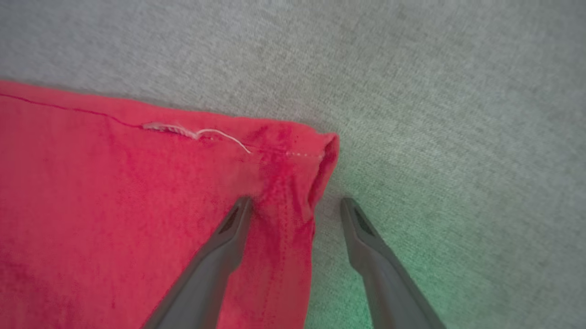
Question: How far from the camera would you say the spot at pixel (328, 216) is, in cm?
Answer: Close to 11.1 centimeters.

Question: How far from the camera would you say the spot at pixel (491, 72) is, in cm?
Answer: Close to 10.6 centimeters.

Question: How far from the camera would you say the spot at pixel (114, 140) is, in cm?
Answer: Close to 12.4 centimeters.

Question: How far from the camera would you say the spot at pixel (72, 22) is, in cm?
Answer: Close to 12.4 centimeters.

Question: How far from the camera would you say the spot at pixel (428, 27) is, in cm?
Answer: Close to 10.8 centimeters.

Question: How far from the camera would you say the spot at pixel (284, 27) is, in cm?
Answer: Close to 11.3 centimeters.

